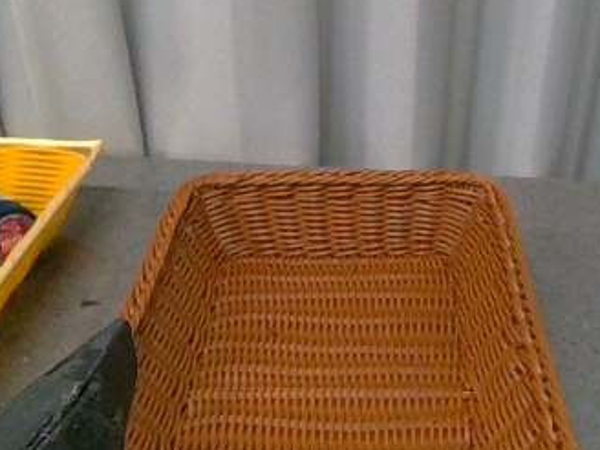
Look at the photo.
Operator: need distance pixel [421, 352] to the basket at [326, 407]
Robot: About 7.5 cm
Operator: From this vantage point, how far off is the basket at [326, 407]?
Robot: About 44.1 cm
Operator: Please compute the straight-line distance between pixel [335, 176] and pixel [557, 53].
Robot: About 23.6 cm
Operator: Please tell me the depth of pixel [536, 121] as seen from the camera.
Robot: About 65.0 cm
